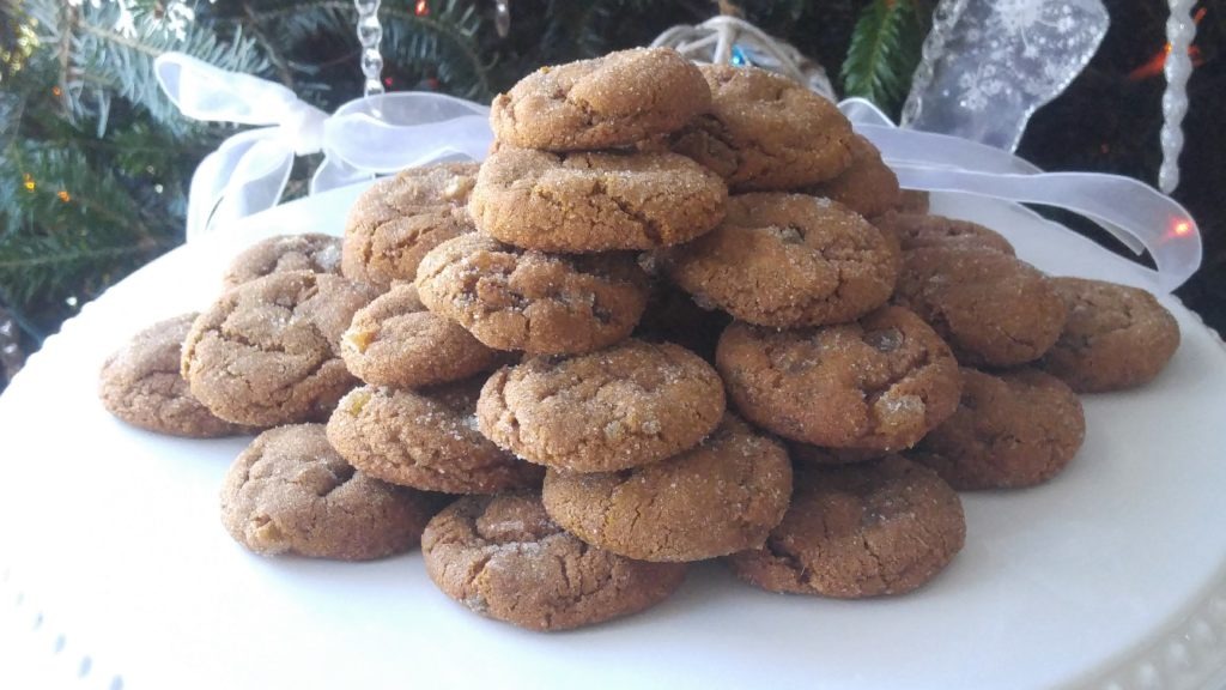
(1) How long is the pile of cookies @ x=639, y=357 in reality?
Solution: 23.7 centimeters
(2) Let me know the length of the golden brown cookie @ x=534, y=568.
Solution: 5.3 centimeters
